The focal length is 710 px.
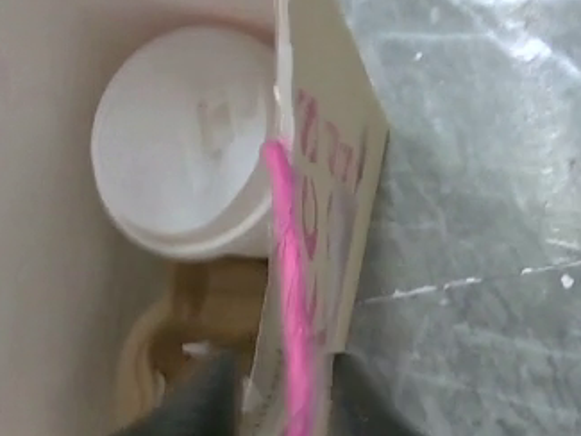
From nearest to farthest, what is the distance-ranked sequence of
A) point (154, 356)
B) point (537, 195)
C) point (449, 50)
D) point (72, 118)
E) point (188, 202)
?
point (188, 202) → point (72, 118) → point (154, 356) → point (537, 195) → point (449, 50)

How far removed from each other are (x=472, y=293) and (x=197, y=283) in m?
0.14

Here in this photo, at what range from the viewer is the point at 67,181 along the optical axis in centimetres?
27.5

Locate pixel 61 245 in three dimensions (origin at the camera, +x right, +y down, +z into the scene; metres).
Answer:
(-0.089, 0.011, 0.276)

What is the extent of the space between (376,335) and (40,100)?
203 mm

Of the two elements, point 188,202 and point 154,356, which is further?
point 154,356

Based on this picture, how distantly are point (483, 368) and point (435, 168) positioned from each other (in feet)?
0.35

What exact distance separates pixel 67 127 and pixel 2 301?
70 millimetres

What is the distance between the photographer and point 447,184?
37.1 cm

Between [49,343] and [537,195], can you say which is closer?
[49,343]

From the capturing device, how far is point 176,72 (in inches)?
10.32

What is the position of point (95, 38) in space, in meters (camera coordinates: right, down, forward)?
(-0.074, -0.068, 0.276)

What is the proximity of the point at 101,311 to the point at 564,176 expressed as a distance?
9.19 inches

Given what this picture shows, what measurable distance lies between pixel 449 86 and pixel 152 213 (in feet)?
0.64

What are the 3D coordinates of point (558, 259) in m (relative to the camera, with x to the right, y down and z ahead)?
(0.134, 0.021, 0.348)

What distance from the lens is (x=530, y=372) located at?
0.34 m

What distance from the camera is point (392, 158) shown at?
382mm

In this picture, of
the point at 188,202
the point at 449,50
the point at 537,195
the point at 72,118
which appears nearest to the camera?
the point at 188,202

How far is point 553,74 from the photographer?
0.36m

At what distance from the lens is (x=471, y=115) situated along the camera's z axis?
1.224 feet

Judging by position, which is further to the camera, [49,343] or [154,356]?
[154,356]

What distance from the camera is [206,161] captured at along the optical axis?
9.99 inches

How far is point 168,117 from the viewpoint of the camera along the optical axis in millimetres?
260
